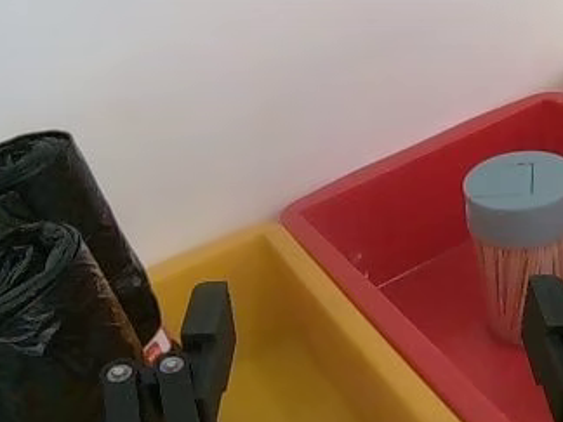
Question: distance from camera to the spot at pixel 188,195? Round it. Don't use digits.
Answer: thirty-four centimetres

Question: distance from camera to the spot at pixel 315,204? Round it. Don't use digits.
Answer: thirty-six centimetres

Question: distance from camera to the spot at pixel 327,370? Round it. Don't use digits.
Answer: thirty-four centimetres

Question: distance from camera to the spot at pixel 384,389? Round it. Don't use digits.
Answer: twenty-five centimetres

